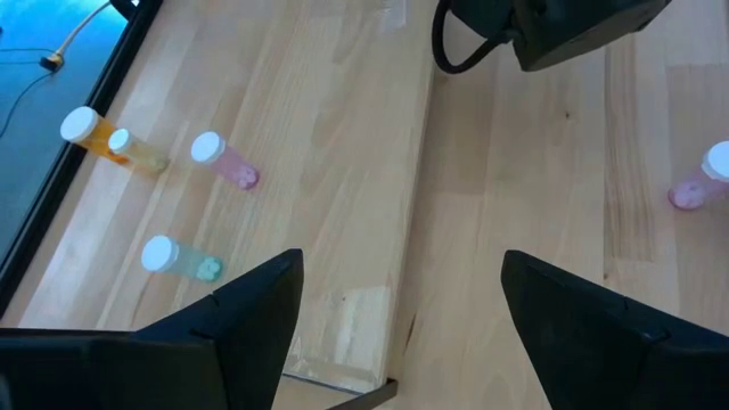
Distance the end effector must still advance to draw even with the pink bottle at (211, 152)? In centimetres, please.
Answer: Approx. 19.2 cm.
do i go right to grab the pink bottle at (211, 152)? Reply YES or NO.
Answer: NO.
